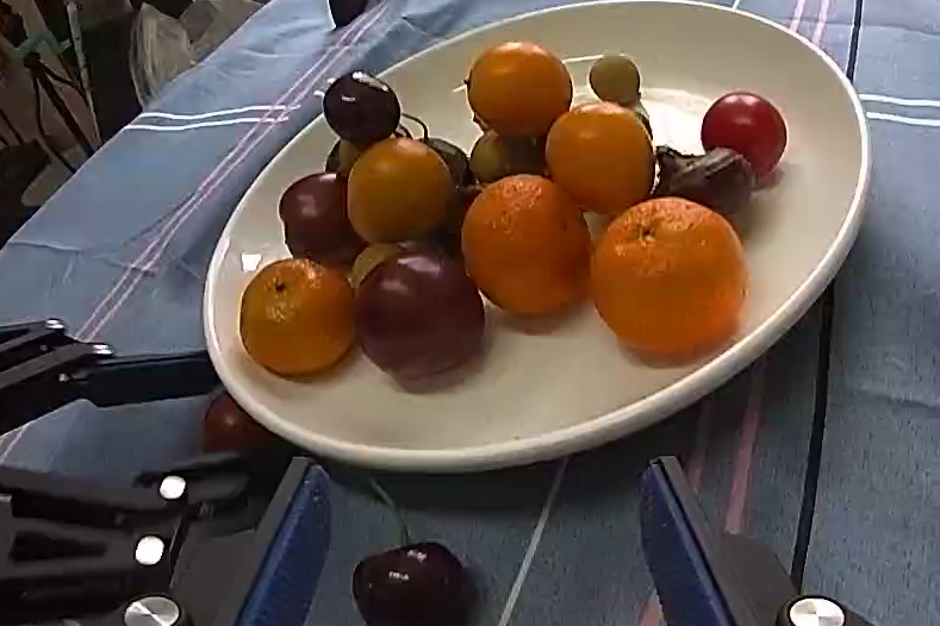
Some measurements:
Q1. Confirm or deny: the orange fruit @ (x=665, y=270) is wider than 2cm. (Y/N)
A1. Y

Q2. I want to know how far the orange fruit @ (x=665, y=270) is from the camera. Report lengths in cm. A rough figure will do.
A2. I'd say 19cm.

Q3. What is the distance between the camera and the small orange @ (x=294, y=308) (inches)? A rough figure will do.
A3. Estimated at 10in.

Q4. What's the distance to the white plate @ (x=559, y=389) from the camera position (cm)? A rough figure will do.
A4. Estimated at 22cm.

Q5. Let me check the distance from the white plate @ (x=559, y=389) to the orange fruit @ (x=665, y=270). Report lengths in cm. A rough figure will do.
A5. My estimate is 5cm.

